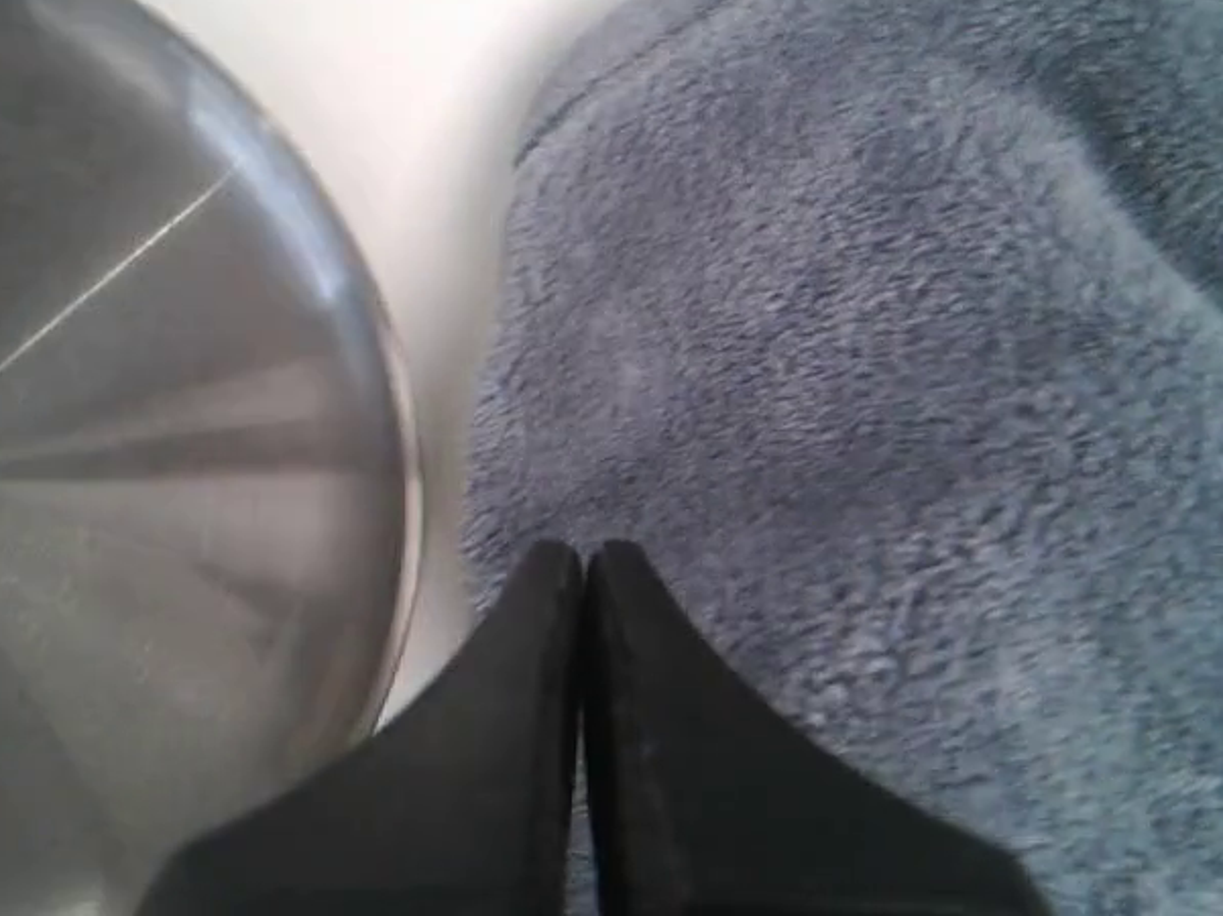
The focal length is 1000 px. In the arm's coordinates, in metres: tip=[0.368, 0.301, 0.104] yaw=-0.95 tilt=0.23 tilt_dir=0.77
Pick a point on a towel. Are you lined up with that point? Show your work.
Towel: pixel (859, 345)
Where the gripper would land: (584, 516)
Offset right in the picture ≈ 0.047 m
Offset up in the picture ≈ 0.034 m
Picture right, in the arm's axes = (cos(yaw), sin(yaw)) = (cos(-0.95), sin(-0.95)) = (0.582, -0.813)
Picture up, in the arm's axes = (-sin(yaw), cos(yaw)) = (0.813, 0.582)
Move = offset right · picture right + offset up · picture up = 0.047 · (0.582, -0.813) + 0.034 · (0.813, 0.582) = (0.055, -0.018) m
Goal = tip + move = (0.368, 0.301) + (0.055, -0.018) = (0.423, 0.283) m
Length of the move = √(0.055² + (-0.018)²) = 0.058 m
Lined up (within 0.02 m)? 0.058 ≥ 0.02, so no
